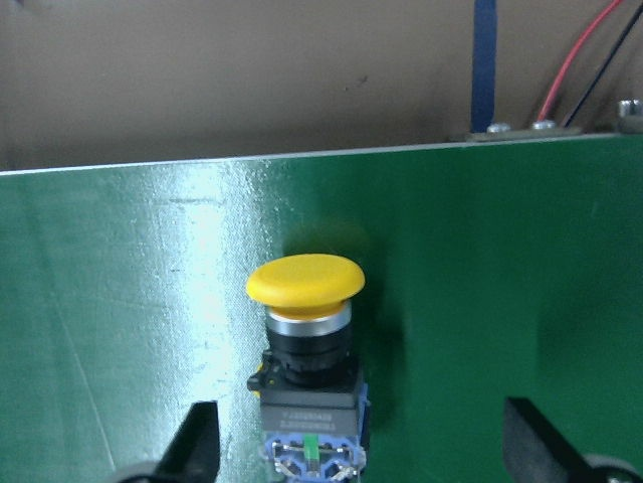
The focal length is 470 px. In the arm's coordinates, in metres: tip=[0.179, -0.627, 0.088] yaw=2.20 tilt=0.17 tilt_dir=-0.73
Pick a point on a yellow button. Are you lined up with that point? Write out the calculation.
Yellow button: at (304, 287)
Going straight down, the gripper lands at: (357, 410)
Error right in the image ~ -0.016 m
Error up in the image ~ 0.045 m
Image right, in the arm's axes = (cos(yaw), sin(yaw)) = (cos(2.20), sin(2.20)) = (-0.589, 0.808)
Image up, in the arm's axes = (-sin(yaw), cos(yaw)) = (-0.808, -0.589)
Move = error right * image right + error up * image up = -0.016 * (-0.589, 0.808) + 0.045 * (-0.808, -0.589) = (-0.027, -0.039) m
New position = tip + move = (0.179, -0.627) + (-0.027, -0.039) = (0.152, -0.666) m
Length of the move = sqrt((-0.027)**2 + (-0.039)**2) = 0.047 m
Lined up (within 0.02 m)? 0.047 >= 0.02, so no
